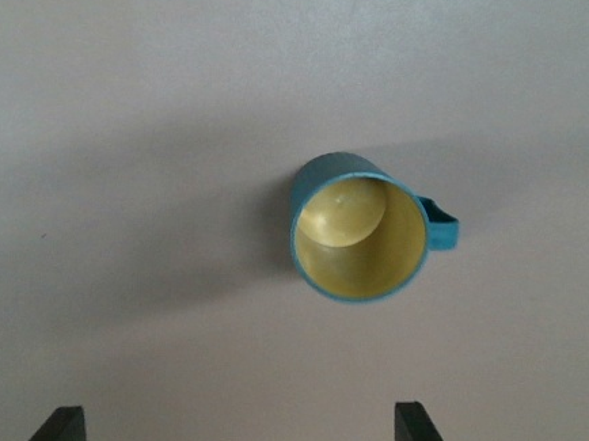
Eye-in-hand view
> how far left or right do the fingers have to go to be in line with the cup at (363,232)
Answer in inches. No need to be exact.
About 3 in right, I think.
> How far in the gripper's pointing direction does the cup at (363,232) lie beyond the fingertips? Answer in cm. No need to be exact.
That'd be 25 cm.
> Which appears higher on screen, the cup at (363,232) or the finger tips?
In the image, the cup at (363,232) appears higher than the finger tips.
